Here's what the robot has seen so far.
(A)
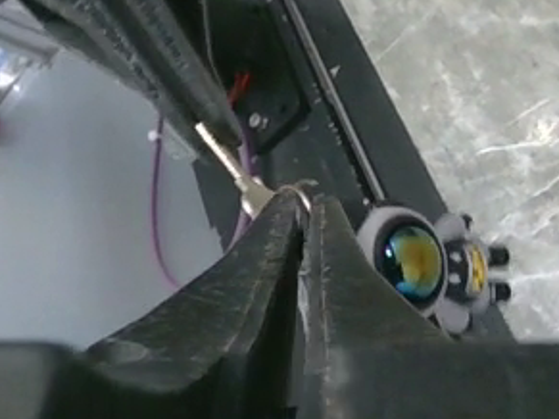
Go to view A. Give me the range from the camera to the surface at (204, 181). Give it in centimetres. 56.9cm
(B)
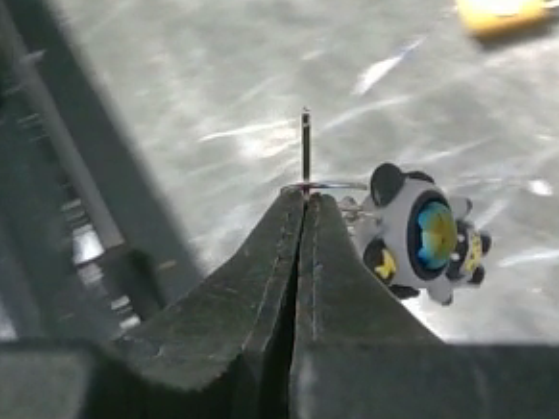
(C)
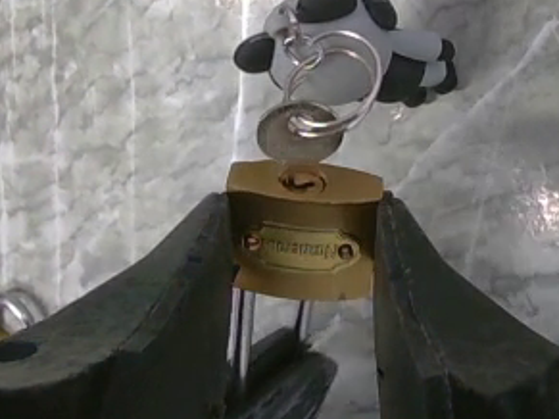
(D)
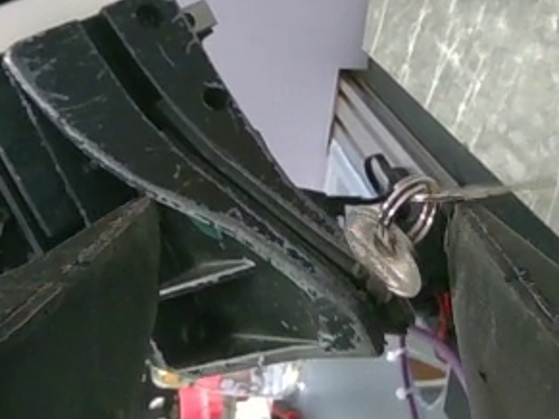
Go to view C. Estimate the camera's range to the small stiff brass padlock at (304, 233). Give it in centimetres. 15.0cm
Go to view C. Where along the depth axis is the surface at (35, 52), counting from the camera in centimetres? 25.8cm
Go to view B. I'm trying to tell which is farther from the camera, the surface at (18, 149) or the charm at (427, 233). the surface at (18, 149)
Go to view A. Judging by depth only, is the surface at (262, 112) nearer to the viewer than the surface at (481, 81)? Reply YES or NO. NO
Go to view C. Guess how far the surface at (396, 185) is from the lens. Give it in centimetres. 20.2cm
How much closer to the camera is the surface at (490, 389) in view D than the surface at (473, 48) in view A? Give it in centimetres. 30.5cm
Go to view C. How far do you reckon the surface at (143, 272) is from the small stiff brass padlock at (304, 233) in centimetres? 5.0cm
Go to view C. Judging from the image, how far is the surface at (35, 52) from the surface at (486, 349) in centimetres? 21.9cm
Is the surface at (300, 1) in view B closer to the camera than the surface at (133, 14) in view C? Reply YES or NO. NO
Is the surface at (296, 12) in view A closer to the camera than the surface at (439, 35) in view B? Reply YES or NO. NO
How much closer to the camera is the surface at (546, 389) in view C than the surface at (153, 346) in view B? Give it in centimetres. 4.1cm
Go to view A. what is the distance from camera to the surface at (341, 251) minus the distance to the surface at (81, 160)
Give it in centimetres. -62.0cm
